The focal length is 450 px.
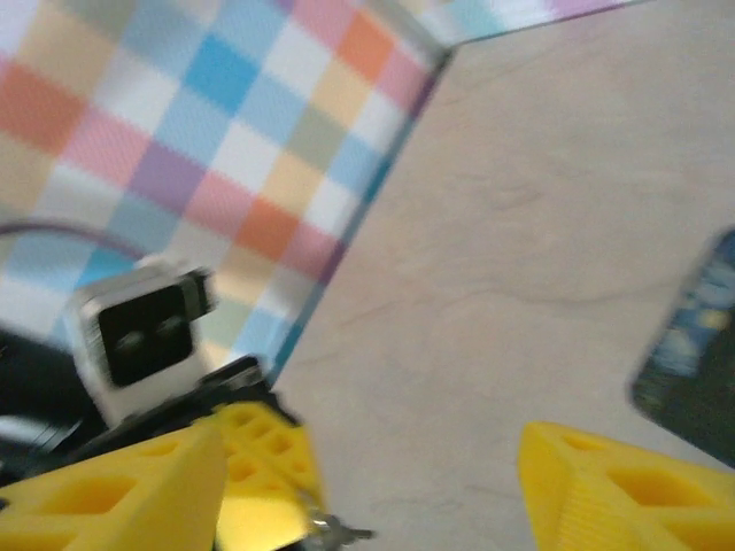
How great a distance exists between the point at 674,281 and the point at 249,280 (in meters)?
0.615

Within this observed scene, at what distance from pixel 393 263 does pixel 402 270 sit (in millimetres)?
26

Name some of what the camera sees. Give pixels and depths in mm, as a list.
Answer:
- key [340,532]: 171 mm

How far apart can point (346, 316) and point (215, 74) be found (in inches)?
16.21

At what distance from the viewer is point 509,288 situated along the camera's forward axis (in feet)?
1.556

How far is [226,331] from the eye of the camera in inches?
31.03

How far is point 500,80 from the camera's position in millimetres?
630

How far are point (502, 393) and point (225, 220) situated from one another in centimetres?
51.0

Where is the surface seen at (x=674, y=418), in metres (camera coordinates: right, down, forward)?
(0.176, 0.080, 0.252)

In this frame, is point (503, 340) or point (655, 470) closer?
point (655, 470)

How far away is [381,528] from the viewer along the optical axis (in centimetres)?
47.8

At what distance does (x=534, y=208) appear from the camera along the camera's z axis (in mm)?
491

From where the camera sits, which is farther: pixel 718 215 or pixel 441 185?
pixel 441 185

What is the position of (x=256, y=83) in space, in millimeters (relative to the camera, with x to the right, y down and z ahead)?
(-164, -302, 698)

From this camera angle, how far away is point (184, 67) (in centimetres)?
64.6

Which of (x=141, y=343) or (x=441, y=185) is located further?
(x=441, y=185)

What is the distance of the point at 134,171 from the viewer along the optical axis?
2.143 ft

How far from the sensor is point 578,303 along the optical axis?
0.407 metres
